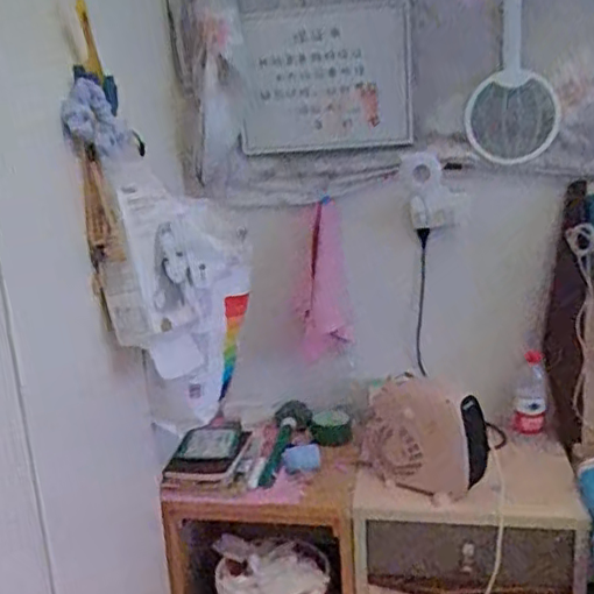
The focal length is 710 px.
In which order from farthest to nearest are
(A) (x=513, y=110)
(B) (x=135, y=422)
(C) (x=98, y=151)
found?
(A) (x=513, y=110) > (B) (x=135, y=422) > (C) (x=98, y=151)

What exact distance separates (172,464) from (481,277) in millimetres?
849

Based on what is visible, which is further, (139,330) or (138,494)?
(138,494)

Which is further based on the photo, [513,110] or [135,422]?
[513,110]

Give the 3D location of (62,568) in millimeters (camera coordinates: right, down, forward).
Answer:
(-533, 618, 1590)

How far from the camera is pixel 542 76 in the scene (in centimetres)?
150.9

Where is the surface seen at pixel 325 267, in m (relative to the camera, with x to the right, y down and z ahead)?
(0.070, -0.073, 1.736)

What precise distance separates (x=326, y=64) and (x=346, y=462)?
35.45 inches

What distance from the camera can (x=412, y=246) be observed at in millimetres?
1700

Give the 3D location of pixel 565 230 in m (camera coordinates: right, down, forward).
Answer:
(0.599, -0.149, 1.584)

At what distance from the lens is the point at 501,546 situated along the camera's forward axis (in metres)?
1.384

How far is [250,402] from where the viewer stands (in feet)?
5.937

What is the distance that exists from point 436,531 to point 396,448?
0.179 m

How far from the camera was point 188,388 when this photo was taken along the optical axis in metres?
1.361

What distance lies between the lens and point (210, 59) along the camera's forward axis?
159.9 centimetres

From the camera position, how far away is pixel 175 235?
1268 millimetres

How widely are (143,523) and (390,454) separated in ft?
1.983

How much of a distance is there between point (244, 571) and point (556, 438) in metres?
0.763

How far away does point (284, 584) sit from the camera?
1.526 metres

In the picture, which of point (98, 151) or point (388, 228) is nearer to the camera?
point (98, 151)

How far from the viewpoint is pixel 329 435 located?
168.5 cm

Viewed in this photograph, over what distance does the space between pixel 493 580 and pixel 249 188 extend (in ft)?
3.218

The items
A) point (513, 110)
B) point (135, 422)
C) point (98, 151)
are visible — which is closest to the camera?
point (98, 151)
